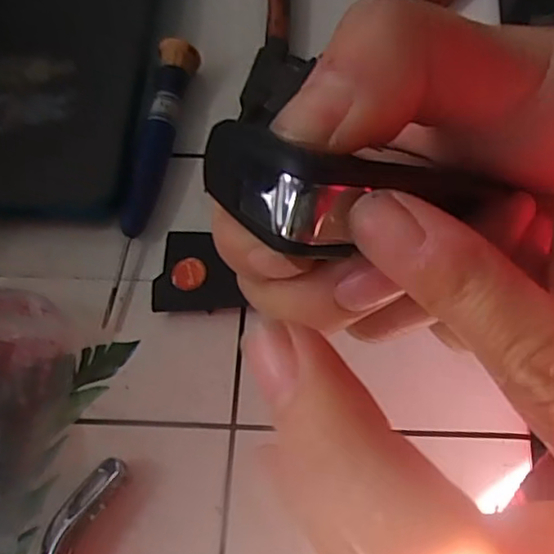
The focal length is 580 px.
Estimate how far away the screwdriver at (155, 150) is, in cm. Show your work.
Opposite edges: (183, 39), (134, 239)
Actual size across the view ≈ 8.2 cm
Apparent size = √((183 − 134)² + (239 − 39)²) = 206 px
Distance from the camera = focal length × actual size / apparent size = 580 × 8.2 / 206 = 23.1 cm
